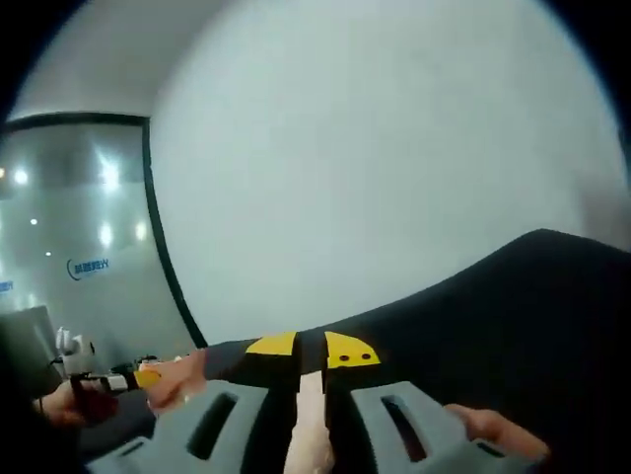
**What is the true 3D distance from point (483,163) to the plain white wall near (375,148)? Reply in plain English.**
~21.7 cm

**What is the true 3D distance from point (384,235) to point (299,74)? Reply in plain English.**
~43.7 cm

**What is the true 3D distance from point (374,102) to point (345,187)? Reply in plain English.**
~19.1 cm

**What is the true 3D distance from point (169,147) to point (354,258)? Reply in plain English.**
~100.9 cm

**Find the distance between the plain white wall near (375,148) and the camera. Reply in plain English.**
That's 36.6 cm.

**From the camera, how far is point (354,258)? Reply in plain English.**
It's roughly 42.6 cm from the lens.

**Can you tell how far point (299,74) is from the camera? Reply in plain English.**
I'd estimate 40.5 cm.

